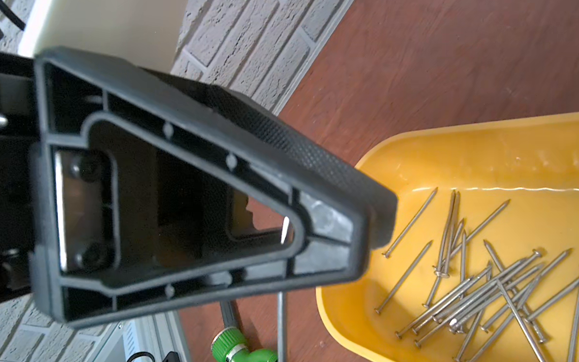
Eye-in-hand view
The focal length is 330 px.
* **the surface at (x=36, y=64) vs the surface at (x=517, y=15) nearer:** The surface at (x=36, y=64)
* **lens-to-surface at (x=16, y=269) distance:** 0.097 m
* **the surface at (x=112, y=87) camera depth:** 0.084 m
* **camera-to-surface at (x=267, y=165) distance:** 0.078 m
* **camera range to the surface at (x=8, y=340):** 0.546 m
